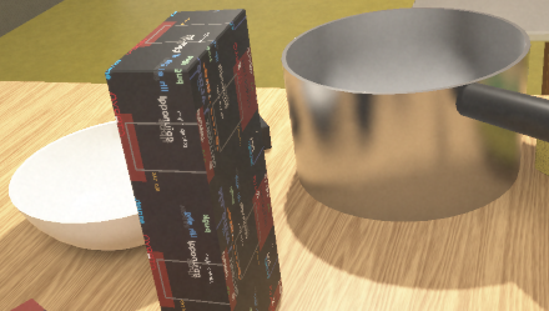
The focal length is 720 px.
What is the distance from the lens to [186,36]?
326mm

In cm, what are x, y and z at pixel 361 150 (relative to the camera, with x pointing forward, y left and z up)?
(47.2, -5.6, 0.3)

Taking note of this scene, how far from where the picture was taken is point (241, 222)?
35.8 cm

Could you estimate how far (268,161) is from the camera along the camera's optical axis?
586mm

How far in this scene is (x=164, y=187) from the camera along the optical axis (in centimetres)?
32.1

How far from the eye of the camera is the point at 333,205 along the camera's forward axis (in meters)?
0.51

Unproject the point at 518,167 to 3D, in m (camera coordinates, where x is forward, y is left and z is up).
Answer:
(0.523, -0.173, -0.009)

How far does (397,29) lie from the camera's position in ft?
1.95

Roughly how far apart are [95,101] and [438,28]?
359 mm

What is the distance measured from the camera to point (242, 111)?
35.5 cm

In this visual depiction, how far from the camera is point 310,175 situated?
0.52m

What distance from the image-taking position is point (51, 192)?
53.2 cm

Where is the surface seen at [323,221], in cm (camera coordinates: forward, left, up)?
(50.0, -3.4, -4.6)
